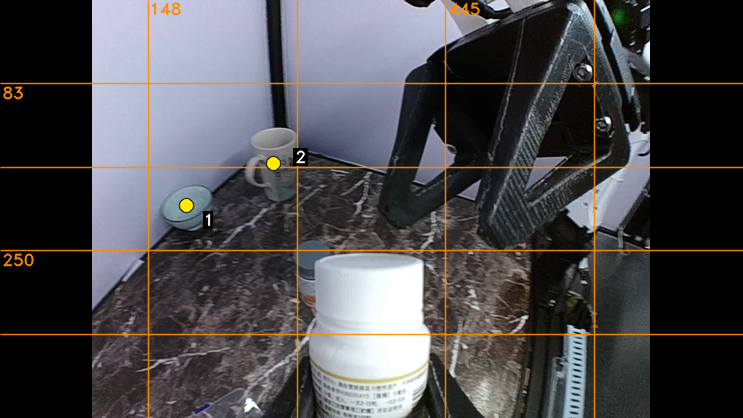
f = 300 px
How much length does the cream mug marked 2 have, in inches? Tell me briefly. 6.1 inches.
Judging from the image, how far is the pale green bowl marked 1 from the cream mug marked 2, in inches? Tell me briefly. I get 8.5 inches.
